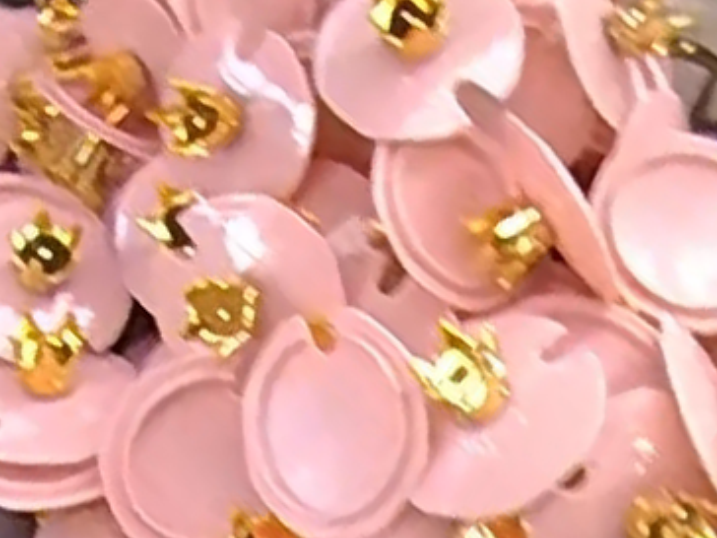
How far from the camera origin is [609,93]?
535 mm

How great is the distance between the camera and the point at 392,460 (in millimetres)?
450

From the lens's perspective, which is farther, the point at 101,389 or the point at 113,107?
the point at 113,107

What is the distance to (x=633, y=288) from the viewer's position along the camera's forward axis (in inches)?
19.49

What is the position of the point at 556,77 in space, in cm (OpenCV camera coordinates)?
(7.7, -7.4, 52.8)

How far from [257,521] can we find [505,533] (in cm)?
9.5

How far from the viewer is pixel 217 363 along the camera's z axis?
19.47 inches

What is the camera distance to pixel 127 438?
1.590ft

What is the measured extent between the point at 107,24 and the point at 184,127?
0.092 meters

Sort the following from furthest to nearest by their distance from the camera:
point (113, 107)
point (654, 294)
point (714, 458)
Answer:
point (113, 107) > point (654, 294) > point (714, 458)

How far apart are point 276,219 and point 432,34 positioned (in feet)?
0.399

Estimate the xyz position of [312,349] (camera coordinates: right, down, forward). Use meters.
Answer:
(-0.016, 0.028, 0.479)

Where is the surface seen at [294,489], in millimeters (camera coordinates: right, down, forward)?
(-22, 75, 471)

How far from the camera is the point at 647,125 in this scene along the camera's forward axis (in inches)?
20.86

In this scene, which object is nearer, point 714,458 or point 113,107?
point 714,458

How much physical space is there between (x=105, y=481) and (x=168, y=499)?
0.024 meters

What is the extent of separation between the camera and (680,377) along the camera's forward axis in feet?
1.507

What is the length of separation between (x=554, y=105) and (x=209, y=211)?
0.140 metres

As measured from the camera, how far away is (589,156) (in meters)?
0.535

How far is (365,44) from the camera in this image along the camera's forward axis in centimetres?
50.3

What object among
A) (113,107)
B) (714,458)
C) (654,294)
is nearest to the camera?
(714,458)

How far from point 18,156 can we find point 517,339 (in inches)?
11.70
